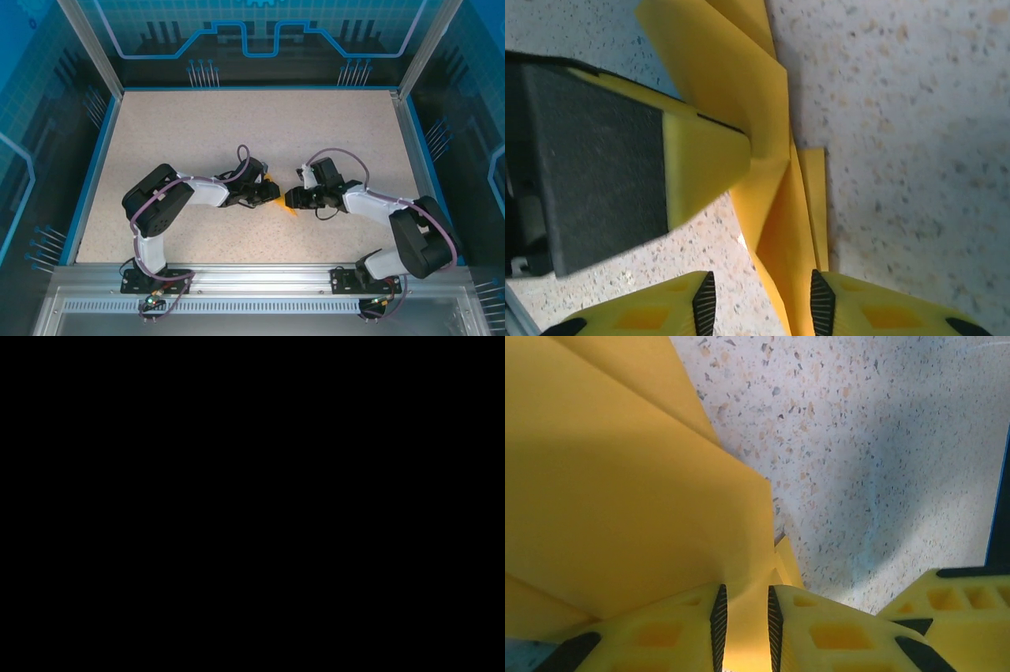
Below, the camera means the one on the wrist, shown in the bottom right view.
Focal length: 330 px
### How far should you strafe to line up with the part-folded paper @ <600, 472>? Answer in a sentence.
The lateral move that lines the hand up with the part-folded paper @ <600, 472> is 2.9 cm to the left.

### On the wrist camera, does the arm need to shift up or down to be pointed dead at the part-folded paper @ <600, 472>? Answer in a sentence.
Judging by the wrist camera, the tool tip reaches alignment with the part-folded paper @ <600, 472> by moving up.

